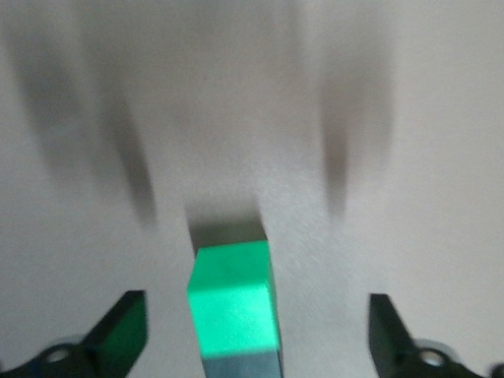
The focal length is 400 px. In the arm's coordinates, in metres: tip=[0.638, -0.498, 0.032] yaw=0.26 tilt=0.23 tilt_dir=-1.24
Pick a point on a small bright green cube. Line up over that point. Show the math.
Small bright green cube: pixel (232, 309)
Where the gripper would land: (258, 318)
Offset right in the picture: about -0.011 m
Offset up in the picture: about 0.005 m
Picture right, in the arm's axes = (cos(yaw), sin(yaw)) = (cos(0.26), sin(0.26)) = (0.966, 0.257)
Picture up, in the arm's axes = (-sin(yaw), cos(yaw)) = (-0.257, 0.966)
Move = offset right * picture right + offset up * picture up = -0.011 * (0.966, 0.257) + 0.005 * (-0.257, 0.966) = (-0.012, 0.002) m
Target = tip + move = (0.638, -0.498) + (-0.012, 0.002) = (0.626, -0.496) m
Distance to move = sqrt((-0.012)^2 + 0.002^2) = 0.012 m
Lined up already (within 0.02 m)? 0.012 < 0.02, so yes
